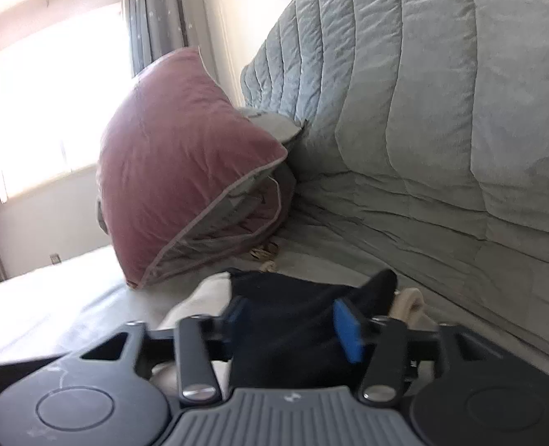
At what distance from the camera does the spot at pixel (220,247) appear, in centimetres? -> Approx. 72.2cm
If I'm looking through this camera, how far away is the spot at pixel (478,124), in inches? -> Approx. 9.5in
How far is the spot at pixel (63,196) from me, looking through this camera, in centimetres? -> Approx. 199.5cm
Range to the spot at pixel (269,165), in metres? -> Approx. 0.479m
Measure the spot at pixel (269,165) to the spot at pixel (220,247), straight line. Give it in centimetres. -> Approx. 30.8cm
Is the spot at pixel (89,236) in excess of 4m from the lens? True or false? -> False
